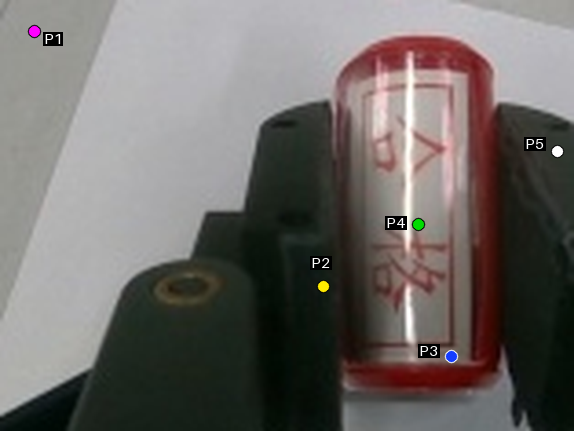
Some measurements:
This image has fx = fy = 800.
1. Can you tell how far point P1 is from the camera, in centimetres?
16 cm.
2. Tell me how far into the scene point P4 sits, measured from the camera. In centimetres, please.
10 cm.
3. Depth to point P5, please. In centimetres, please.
10 cm.
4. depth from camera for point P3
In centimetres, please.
10 cm.
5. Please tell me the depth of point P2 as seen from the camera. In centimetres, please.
8 cm.
